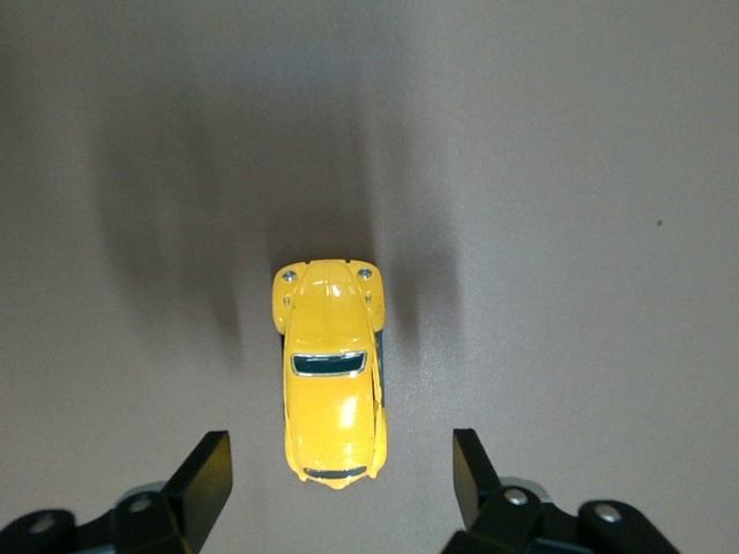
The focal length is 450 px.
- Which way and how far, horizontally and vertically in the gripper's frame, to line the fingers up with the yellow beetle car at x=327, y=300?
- The in-plane displacement from the gripper axis to the yellow beetle car at x=327, y=300 amounts to 0.7 cm left and 4.9 cm up.
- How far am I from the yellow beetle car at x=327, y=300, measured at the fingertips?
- About 5.4 cm from the yellow beetle car at x=327, y=300.
